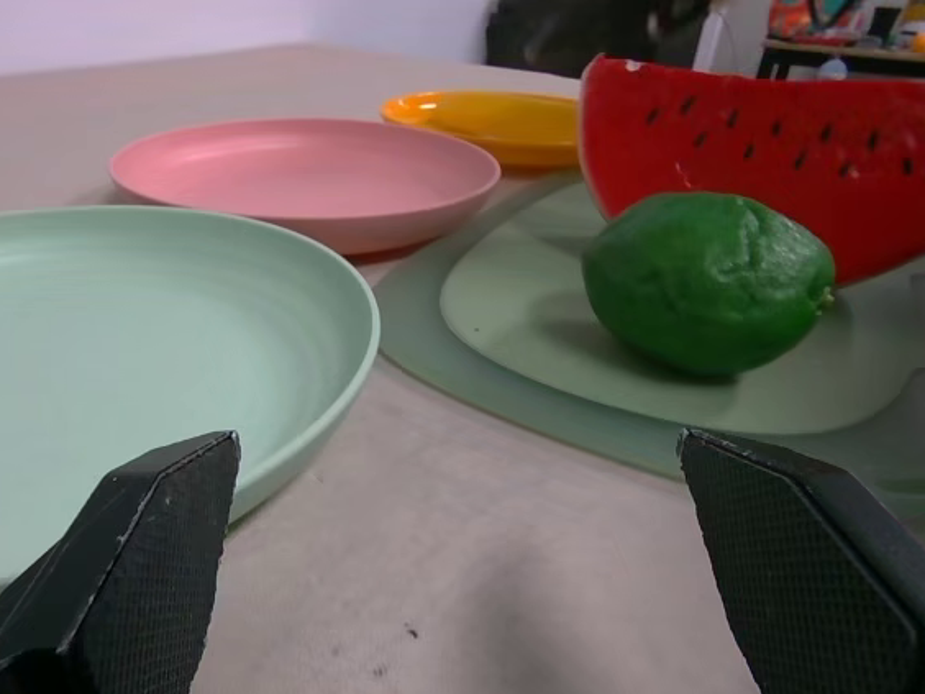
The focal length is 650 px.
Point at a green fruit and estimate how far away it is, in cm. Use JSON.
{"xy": [709, 283], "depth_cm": 16.6}
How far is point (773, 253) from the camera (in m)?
0.164
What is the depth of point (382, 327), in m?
0.217
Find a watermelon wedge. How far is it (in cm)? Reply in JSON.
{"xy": [830, 155], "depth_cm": 22.0}
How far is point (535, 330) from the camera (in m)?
0.216
